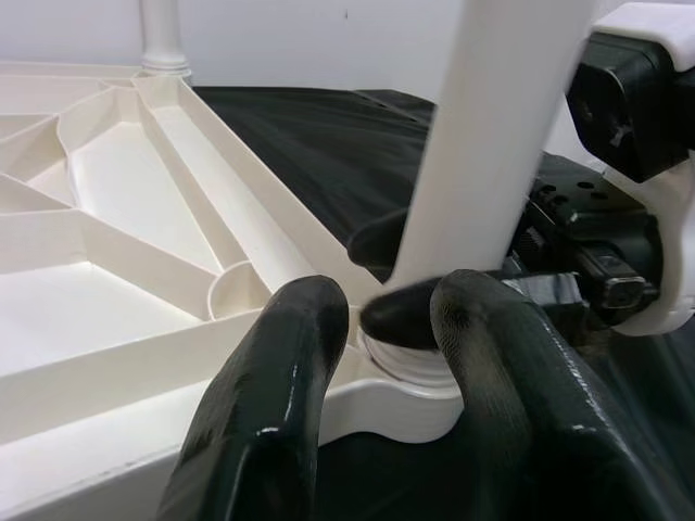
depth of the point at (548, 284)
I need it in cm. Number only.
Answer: 13.8
